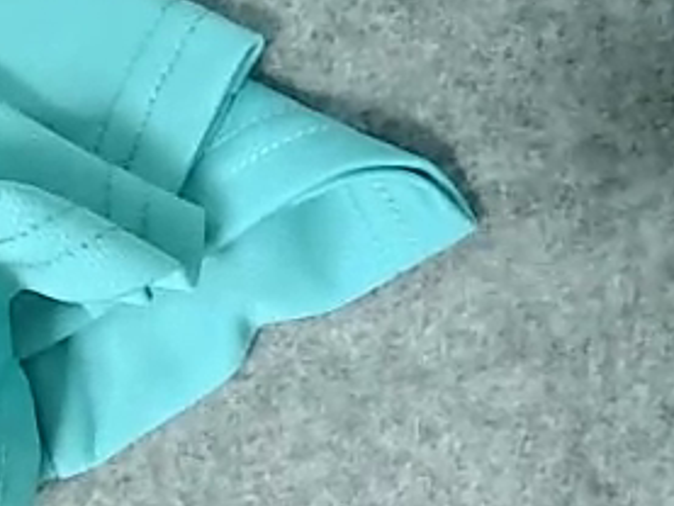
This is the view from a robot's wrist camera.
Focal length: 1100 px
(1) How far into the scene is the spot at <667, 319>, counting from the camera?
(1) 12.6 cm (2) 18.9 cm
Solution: 2
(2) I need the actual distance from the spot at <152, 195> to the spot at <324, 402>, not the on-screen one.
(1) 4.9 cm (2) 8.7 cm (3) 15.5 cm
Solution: 1
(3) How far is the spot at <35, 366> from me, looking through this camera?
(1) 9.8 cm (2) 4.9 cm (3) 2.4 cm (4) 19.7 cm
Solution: 4
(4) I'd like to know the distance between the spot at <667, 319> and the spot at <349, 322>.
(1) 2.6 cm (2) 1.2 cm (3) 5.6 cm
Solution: 3
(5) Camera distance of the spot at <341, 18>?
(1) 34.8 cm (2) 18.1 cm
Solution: 2
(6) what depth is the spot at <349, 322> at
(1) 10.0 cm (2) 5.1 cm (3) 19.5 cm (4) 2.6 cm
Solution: 3
